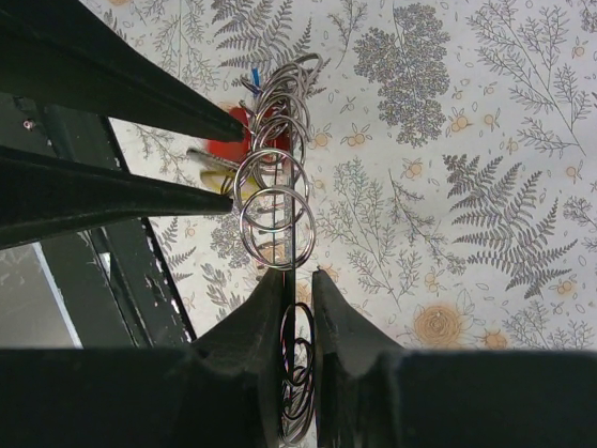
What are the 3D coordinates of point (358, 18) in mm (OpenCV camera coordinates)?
(57, -195, 396)

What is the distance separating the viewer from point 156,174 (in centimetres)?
43.3

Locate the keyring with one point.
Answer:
(295, 245)

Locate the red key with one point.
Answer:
(234, 147)

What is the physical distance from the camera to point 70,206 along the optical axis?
3.61 inches

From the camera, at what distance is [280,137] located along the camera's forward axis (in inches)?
5.04

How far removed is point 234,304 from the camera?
43.2 centimetres

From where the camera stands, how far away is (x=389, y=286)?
409 mm

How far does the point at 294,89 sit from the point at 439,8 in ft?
1.02

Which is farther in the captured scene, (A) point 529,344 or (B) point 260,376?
(A) point 529,344

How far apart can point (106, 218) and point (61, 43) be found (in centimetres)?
5.4

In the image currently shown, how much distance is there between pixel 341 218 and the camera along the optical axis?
16.17 inches

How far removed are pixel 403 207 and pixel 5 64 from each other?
0.35 metres

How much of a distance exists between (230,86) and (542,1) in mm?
298

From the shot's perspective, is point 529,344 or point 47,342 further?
point 47,342

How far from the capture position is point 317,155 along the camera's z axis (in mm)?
410

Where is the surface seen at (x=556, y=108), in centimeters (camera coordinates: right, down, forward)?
(23.6, -10.6, 37.7)

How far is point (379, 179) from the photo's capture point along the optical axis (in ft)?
1.32

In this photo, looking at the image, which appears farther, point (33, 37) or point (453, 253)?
point (453, 253)
